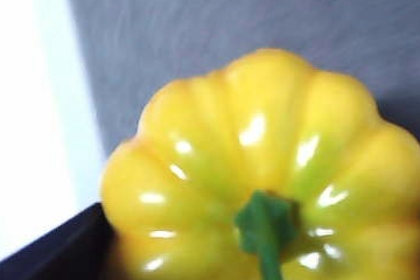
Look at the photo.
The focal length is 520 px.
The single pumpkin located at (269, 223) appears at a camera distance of 4.0 inches.
